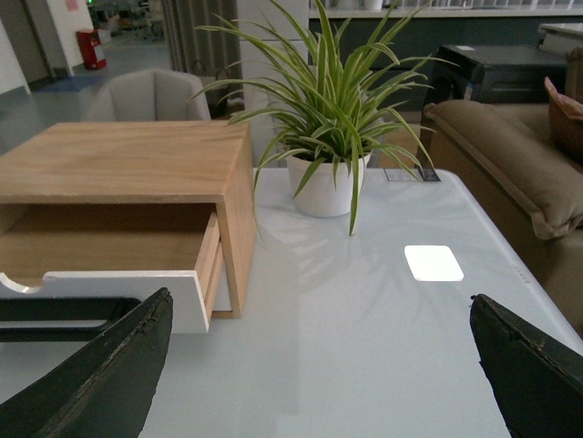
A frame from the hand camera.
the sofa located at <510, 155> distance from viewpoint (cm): 116.9
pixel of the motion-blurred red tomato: No motion-blurred red tomato in this image.
